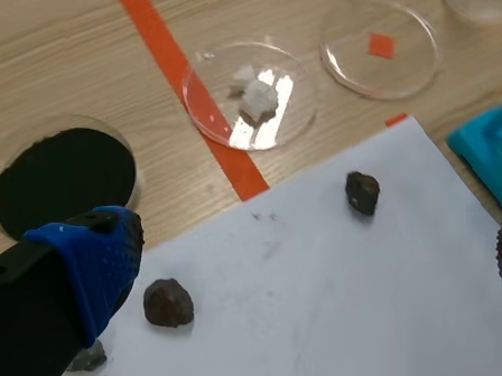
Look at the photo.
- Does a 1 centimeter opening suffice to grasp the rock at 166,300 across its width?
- No
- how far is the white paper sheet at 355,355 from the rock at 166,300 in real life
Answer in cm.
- ~11.0 centimeters
